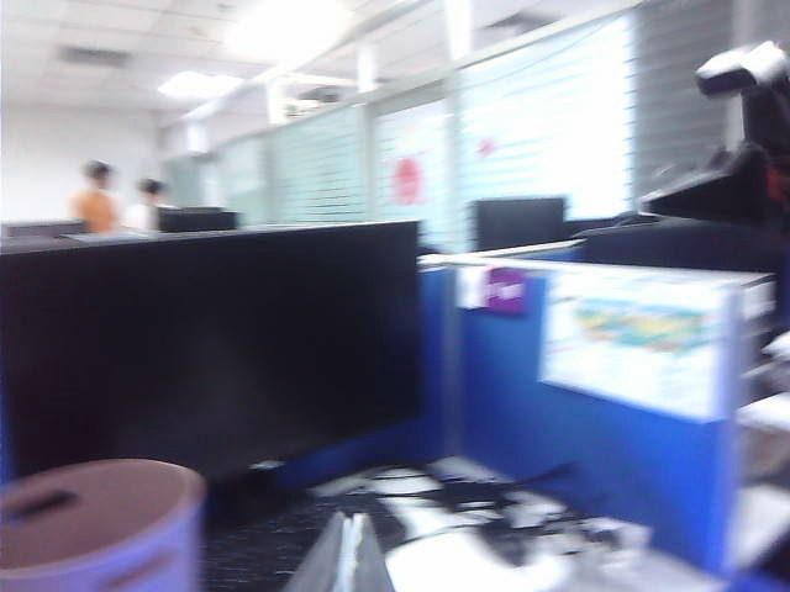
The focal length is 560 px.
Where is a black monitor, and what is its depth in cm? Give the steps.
Location: (217, 354)
Opposite edges: (203, 235), (218, 479)
Size in the image = sqrt((218 - 203)^2 + (479 - 235)^2) = 244 px
Real size ≈ 35.0 cm
Depth = focal length * real size / size in the image = 560 * 35.0 / 244 = 80.3 cm
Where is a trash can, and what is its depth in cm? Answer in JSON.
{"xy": [103, 524], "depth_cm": 61.3}
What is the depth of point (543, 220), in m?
1.72
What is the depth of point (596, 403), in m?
0.98
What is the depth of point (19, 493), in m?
0.56
